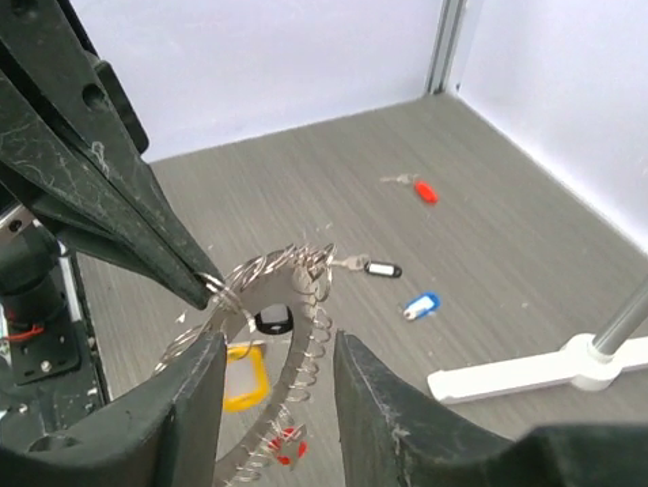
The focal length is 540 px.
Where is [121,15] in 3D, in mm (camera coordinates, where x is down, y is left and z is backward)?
(-316, 282, -740)

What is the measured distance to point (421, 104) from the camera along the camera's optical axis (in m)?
1.00

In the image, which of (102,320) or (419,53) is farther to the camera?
(419,53)

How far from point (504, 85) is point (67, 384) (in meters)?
0.81

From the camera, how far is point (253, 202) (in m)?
0.78

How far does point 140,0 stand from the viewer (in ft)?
2.43

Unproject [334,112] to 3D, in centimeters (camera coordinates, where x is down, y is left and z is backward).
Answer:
(-24.3, -1.9, -101.7)

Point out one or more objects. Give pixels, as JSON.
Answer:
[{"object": "keyring", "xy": [307, 342]}]

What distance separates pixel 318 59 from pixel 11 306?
2.063 feet

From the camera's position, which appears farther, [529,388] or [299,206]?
[299,206]

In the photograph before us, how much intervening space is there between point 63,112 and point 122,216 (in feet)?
0.13

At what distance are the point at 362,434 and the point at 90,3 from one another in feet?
2.56

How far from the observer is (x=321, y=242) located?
725 mm

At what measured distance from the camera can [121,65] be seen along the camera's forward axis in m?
0.78

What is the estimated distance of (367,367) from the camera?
4.39 inches

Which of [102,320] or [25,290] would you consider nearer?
[25,290]

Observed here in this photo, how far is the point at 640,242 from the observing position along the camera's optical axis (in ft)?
2.48

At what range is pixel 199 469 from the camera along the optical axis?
0.10m
